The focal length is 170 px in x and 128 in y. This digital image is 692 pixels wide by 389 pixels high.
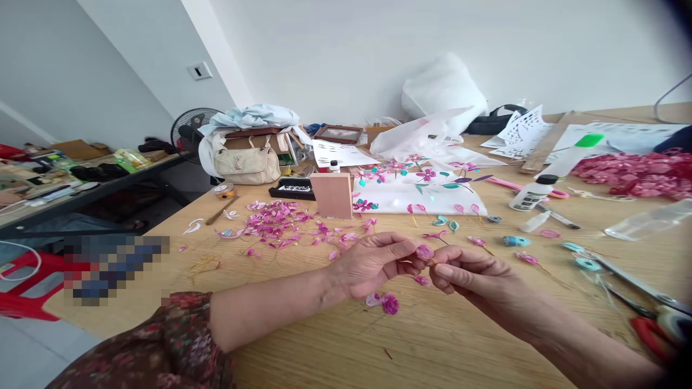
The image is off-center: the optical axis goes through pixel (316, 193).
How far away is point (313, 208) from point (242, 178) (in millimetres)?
336

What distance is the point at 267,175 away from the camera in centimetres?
60.8

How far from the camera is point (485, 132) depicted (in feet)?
2.418

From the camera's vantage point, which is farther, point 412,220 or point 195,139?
point 195,139

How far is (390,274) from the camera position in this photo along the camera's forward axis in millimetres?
209

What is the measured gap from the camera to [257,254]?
34.8cm

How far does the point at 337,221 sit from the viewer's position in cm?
39.6

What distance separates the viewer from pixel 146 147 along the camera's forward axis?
1311 mm

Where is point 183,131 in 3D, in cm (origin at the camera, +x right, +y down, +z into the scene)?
(-75.3, -46.7, 95.9)

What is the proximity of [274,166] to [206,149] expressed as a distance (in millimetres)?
321

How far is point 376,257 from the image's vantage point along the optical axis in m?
0.188

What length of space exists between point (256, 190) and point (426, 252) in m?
0.539

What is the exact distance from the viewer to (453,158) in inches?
21.98

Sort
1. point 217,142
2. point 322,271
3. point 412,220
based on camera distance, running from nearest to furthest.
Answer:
point 322,271 < point 412,220 < point 217,142

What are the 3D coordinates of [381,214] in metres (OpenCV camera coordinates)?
(0.150, 0.064, 0.387)

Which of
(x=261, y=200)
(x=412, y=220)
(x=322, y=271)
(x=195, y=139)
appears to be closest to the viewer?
(x=322, y=271)

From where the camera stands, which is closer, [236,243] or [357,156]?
[236,243]

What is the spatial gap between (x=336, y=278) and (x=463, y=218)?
0.319 m

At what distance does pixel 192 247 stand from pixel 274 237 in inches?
8.02

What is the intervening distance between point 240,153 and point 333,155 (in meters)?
0.341

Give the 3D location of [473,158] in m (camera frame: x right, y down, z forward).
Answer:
(0.498, -0.147, 0.535)

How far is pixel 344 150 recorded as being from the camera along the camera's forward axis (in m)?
0.730

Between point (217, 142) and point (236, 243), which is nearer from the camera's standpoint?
point (236, 243)
